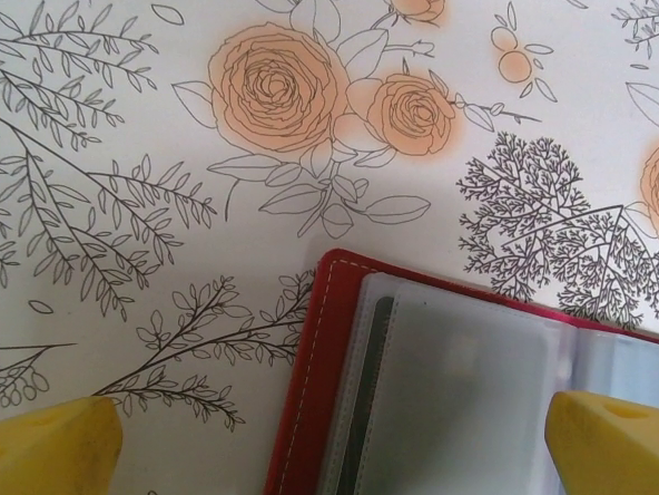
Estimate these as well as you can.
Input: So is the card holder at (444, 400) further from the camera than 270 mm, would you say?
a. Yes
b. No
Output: b
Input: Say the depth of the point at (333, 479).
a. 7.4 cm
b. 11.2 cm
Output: b
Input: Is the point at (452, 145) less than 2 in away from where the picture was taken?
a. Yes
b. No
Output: b
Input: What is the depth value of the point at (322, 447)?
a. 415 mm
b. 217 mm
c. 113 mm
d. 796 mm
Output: c
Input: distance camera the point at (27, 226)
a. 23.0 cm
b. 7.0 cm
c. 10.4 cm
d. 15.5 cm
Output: c
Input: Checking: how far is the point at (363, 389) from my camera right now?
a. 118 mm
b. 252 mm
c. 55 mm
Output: a
